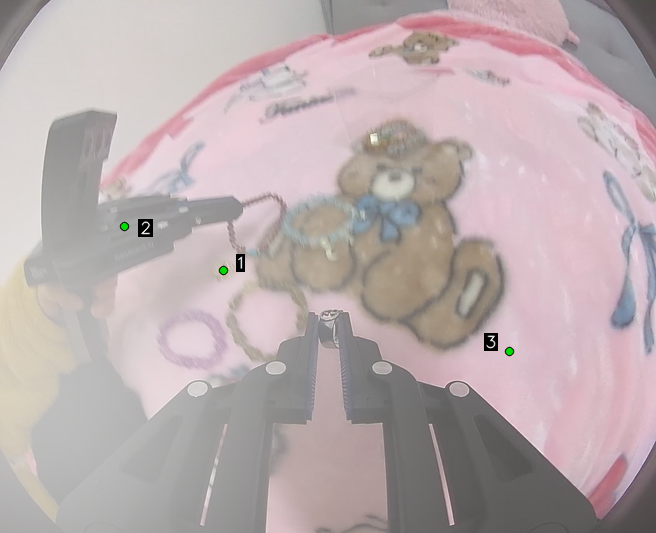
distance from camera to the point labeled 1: 21.0 centimeters.
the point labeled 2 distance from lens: 11.9 centimeters.
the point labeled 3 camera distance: 11.3 centimeters.
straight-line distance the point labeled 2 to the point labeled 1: 10.2 centimeters.
